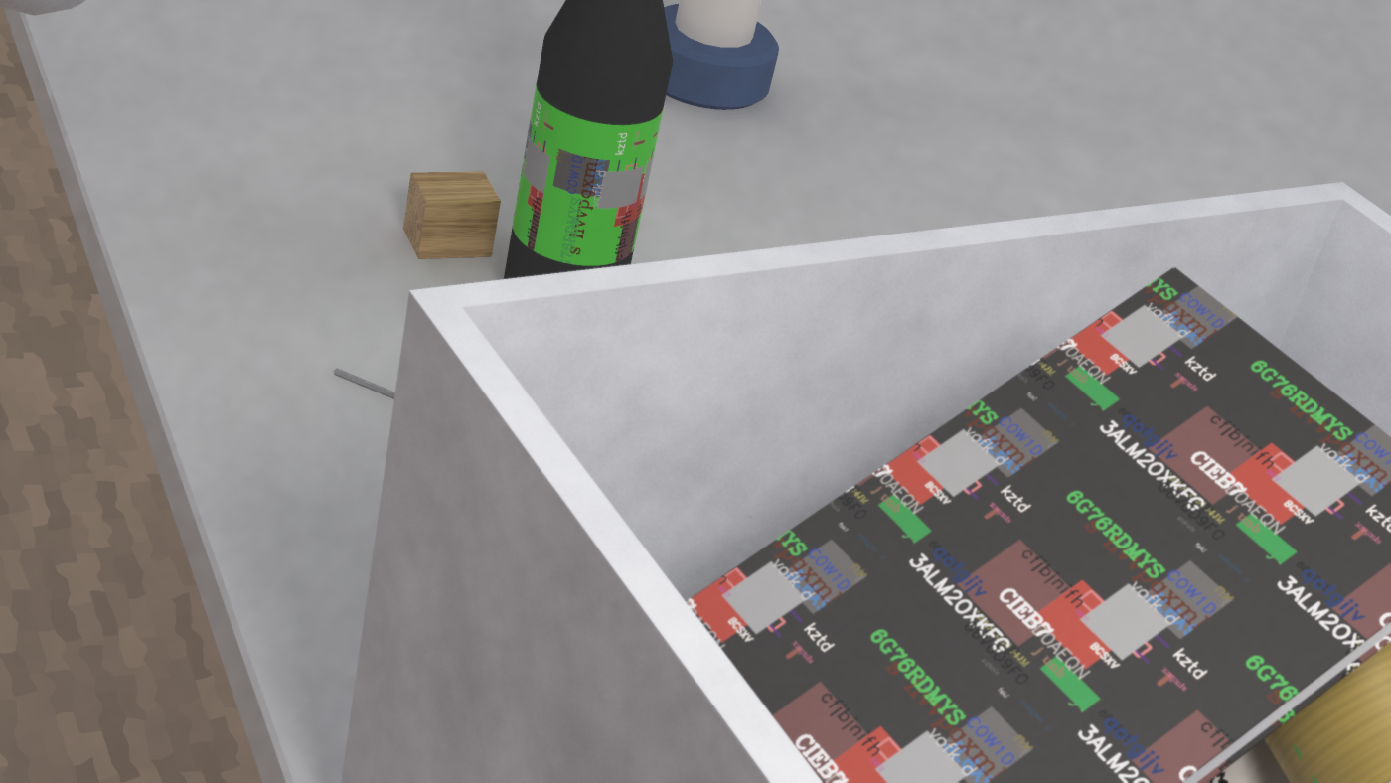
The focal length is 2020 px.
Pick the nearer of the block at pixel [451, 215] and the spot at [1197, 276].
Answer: the spot at [1197, 276]
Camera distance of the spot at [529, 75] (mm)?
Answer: 1209 mm
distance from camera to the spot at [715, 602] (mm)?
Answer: 555 mm
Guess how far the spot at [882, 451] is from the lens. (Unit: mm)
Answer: 701 mm
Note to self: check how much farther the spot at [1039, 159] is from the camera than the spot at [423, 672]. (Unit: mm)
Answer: 652 mm
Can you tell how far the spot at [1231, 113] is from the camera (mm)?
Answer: 1373 mm
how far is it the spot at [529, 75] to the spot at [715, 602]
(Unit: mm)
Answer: 707 mm
